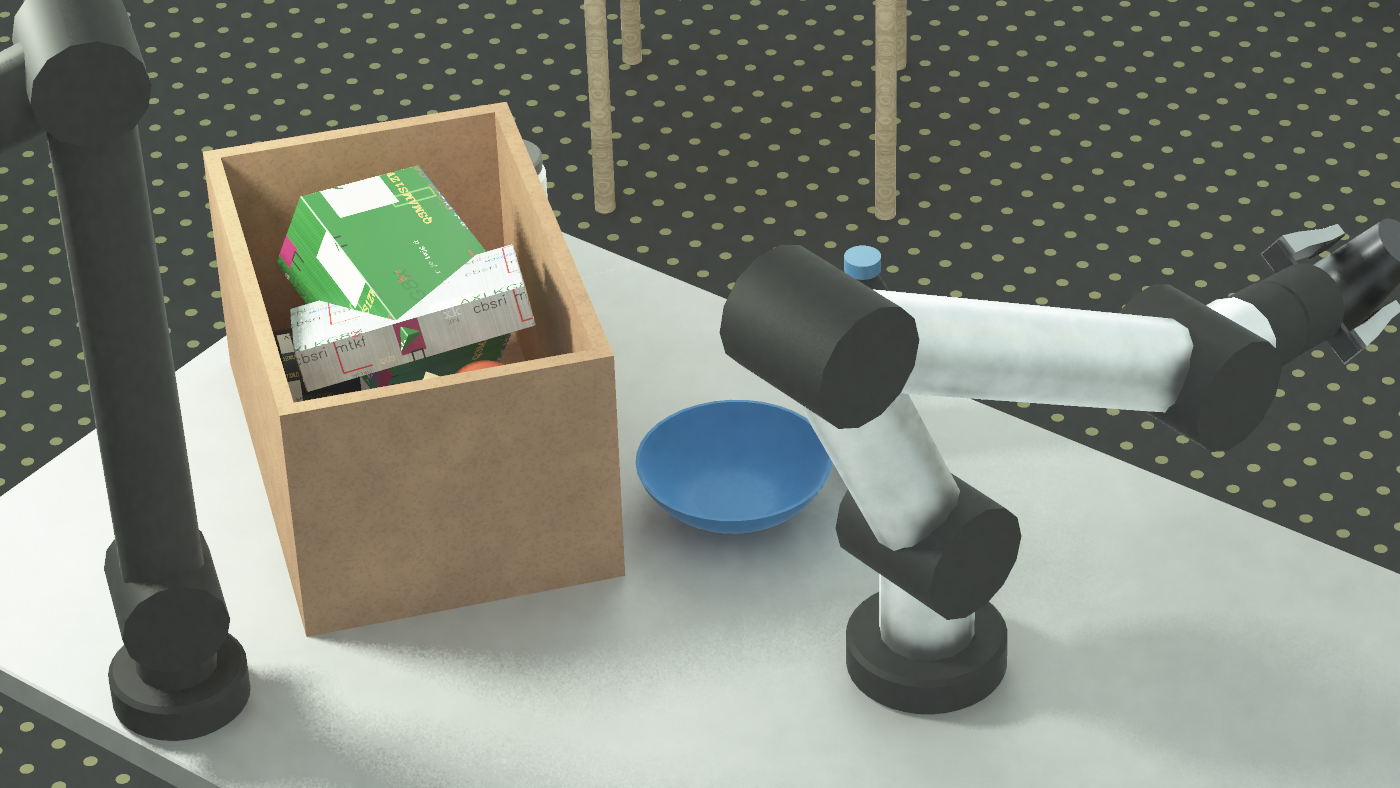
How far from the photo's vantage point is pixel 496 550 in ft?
9.43

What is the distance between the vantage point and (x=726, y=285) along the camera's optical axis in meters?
4.78

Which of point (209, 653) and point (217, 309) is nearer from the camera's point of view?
point (209, 653)

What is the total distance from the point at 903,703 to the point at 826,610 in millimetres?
138

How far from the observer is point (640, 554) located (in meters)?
2.95

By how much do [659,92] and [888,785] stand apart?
255.5 cm

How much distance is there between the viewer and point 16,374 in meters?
4.67

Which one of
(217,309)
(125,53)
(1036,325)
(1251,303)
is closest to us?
(125,53)

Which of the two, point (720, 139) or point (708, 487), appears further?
point (720, 139)

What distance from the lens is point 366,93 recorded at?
17.005 ft

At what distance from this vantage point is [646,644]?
2857mm

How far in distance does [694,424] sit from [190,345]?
1.80 metres

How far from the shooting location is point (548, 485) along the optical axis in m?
2.85

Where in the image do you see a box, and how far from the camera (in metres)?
(439, 317), 2.865 metres

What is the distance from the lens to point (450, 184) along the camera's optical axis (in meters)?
3.11

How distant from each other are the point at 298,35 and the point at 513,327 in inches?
99.27

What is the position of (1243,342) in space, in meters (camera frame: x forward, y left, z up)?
(2.751, -0.411, 0.039)

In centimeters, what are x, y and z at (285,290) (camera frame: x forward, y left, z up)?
(312.5, 35.6, 8.9)
